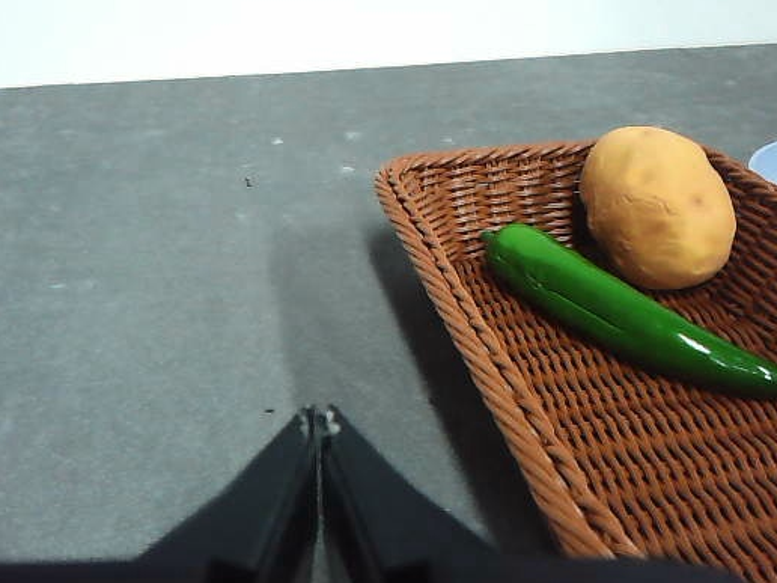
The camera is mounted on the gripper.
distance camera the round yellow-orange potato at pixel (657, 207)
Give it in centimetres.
33.1 cm.

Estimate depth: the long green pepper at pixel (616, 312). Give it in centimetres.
30.4 cm.

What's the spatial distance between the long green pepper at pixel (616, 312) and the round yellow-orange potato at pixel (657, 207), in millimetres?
65 mm.

